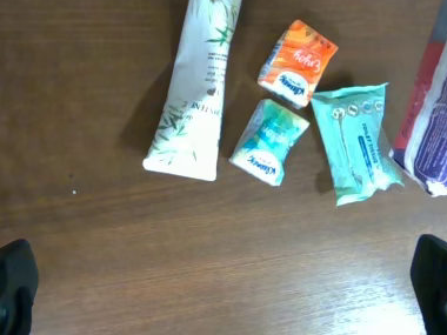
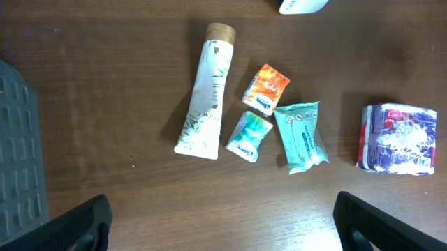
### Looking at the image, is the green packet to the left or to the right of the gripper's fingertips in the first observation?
right

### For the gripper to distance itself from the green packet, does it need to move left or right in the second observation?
left

